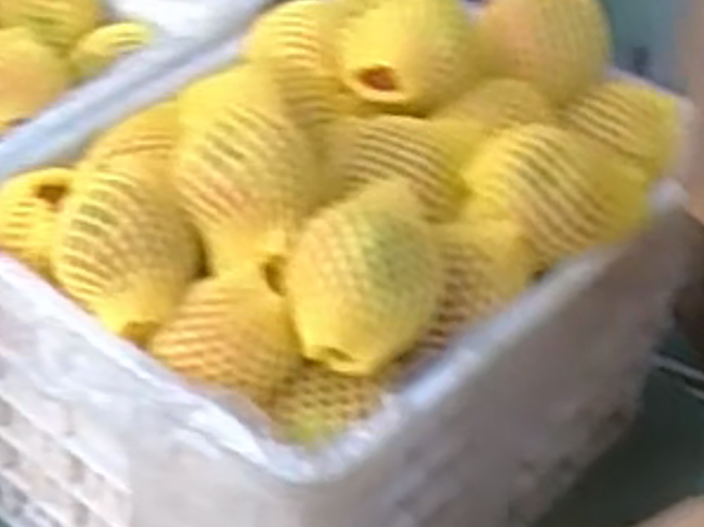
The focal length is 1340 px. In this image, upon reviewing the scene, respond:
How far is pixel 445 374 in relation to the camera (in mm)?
781

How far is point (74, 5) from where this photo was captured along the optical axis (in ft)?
3.943

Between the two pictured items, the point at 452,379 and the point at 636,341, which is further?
the point at 636,341

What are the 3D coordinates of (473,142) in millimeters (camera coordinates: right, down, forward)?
(80, -79, 898)

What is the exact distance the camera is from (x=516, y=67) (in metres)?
0.990

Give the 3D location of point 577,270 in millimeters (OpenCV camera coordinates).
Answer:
(141, 5, 858)

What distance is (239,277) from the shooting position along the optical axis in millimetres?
786

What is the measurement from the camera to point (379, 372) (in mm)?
780

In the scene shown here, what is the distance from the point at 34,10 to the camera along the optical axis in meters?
1.194

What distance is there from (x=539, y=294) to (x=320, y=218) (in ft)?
0.492

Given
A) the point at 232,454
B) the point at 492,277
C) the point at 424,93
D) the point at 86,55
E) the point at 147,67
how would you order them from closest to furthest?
the point at 232,454
the point at 492,277
the point at 424,93
the point at 147,67
the point at 86,55

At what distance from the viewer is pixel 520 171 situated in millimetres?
868

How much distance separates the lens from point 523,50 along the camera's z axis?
99.6 cm

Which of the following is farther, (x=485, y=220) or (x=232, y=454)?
(x=485, y=220)

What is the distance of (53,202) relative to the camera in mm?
834

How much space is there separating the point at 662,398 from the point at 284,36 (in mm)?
475

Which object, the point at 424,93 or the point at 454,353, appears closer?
the point at 454,353

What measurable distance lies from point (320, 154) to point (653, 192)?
22.0 centimetres

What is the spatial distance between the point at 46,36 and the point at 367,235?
20.16 inches

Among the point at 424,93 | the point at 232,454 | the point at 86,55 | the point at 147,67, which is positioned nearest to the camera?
the point at 232,454

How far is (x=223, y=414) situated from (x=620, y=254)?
296mm

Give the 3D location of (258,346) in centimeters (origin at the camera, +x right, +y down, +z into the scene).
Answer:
(-5.4, 4.8, 77.6)

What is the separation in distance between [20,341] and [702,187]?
1.389 ft
